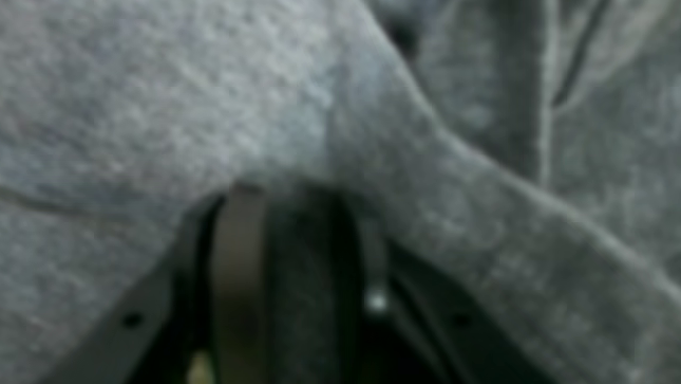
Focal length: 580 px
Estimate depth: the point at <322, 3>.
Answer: 11.0 centimetres
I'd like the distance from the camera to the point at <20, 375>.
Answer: 10.1 centimetres
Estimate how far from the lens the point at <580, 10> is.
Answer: 10.6 centimetres
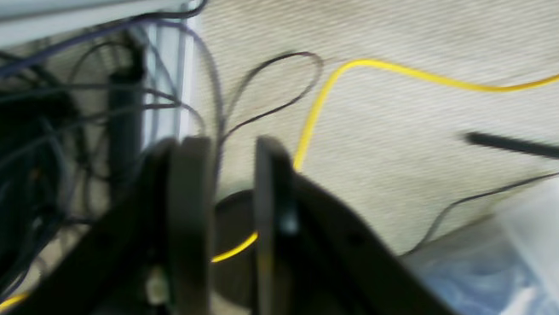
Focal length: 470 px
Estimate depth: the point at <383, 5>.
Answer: 60.1 centimetres
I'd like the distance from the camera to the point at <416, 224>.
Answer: 69.8 centimetres
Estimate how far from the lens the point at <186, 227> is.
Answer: 8.8 centimetres
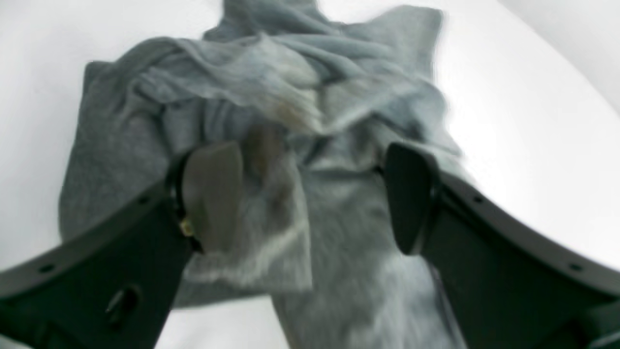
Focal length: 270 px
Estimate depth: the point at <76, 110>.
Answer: 21.8 centimetres
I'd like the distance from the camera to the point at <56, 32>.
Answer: 22.9 centimetres
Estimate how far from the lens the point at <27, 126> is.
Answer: 20.8 centimetres
